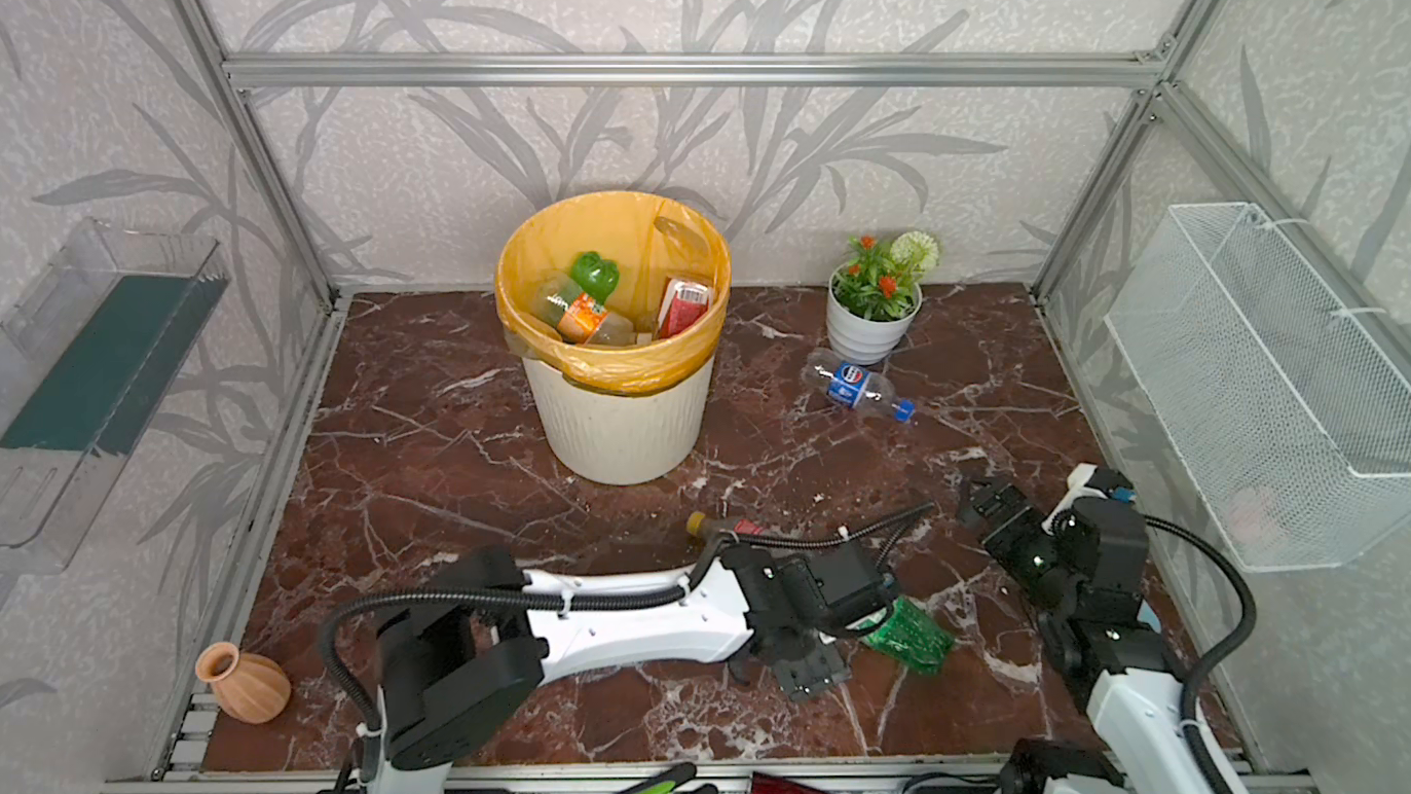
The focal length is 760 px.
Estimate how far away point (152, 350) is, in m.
0.673
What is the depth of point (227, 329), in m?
1.016
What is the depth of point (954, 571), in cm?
92.5
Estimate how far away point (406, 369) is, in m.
1.131
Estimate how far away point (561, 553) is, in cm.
94.2
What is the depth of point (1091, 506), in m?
0.666
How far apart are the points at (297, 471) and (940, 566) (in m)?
0.849
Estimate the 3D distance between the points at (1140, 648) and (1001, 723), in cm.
27.5
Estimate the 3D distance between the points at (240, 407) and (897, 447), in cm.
90.9
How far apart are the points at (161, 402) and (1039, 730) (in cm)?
94.8
